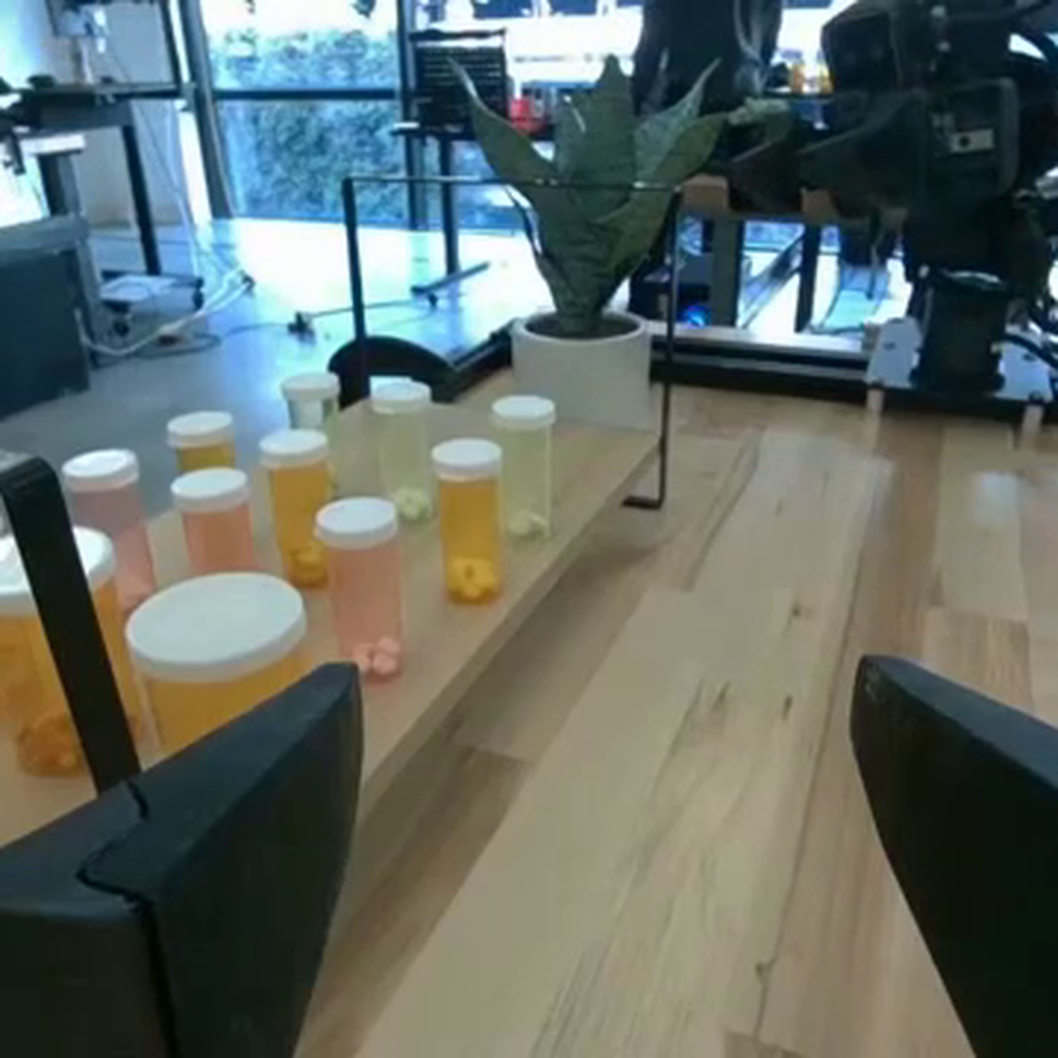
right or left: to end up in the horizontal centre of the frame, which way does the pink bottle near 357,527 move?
right

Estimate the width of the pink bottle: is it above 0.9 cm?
yes

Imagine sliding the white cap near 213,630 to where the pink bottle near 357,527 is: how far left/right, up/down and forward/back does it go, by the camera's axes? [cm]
2.8 cm to the right, then 2.7 cm up, then 5.8 cm forward

